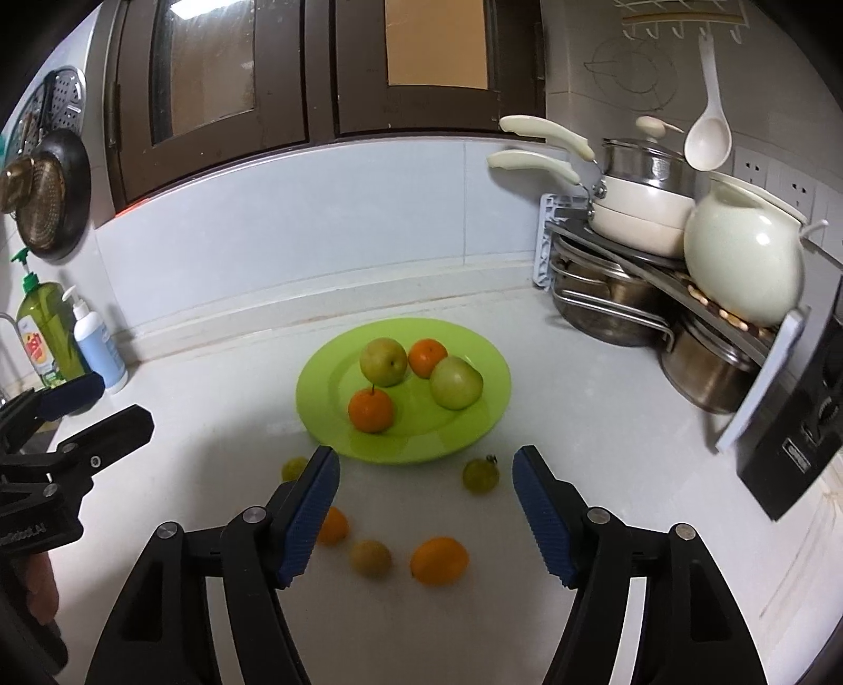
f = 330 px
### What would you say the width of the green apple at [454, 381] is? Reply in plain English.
48 millimetres, roughly.

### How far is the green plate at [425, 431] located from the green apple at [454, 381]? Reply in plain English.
Roughly 52 millimetres in a straight line.

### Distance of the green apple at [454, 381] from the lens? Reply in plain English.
It's about 288 millimetres away.

